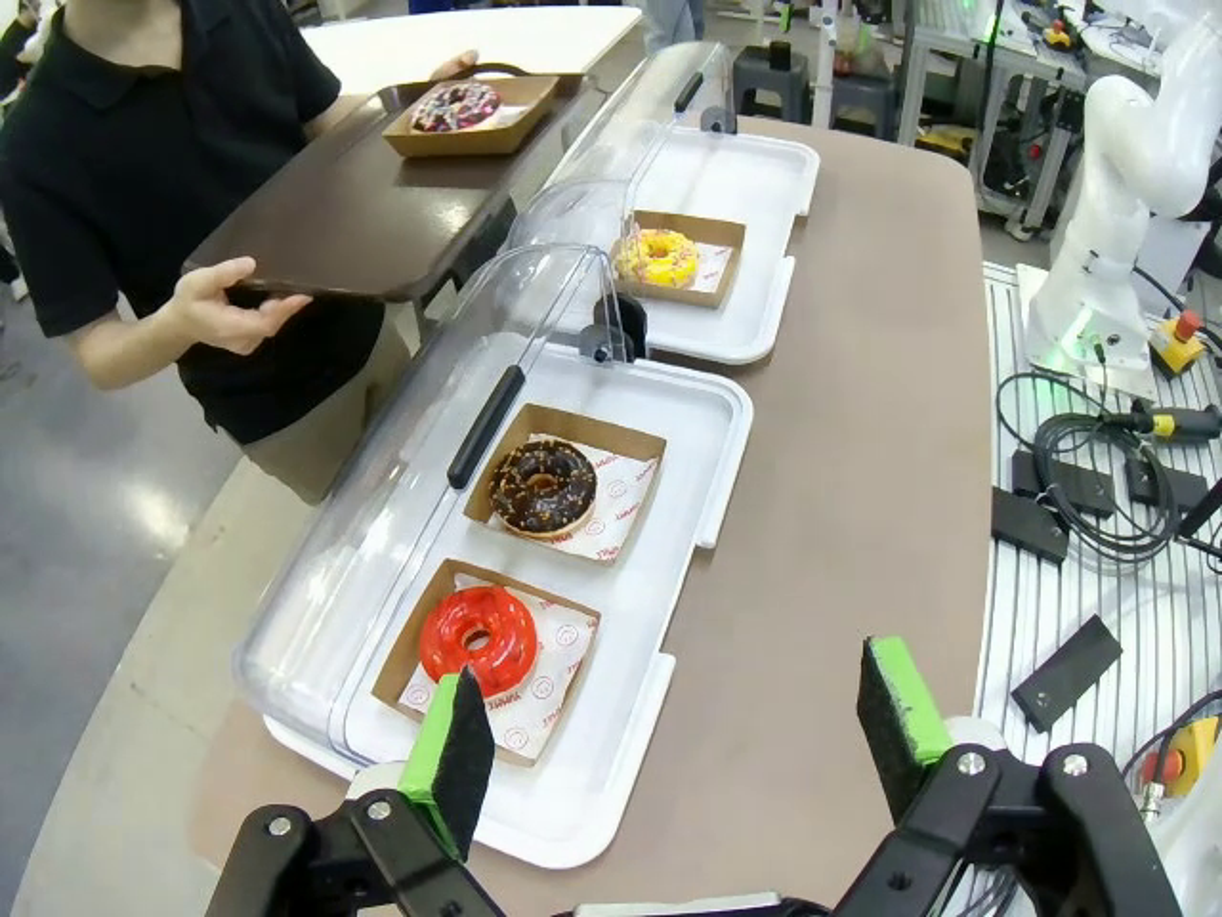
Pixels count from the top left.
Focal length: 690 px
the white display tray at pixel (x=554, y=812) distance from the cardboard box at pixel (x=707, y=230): 651mm
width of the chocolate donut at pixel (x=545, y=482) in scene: 89mm
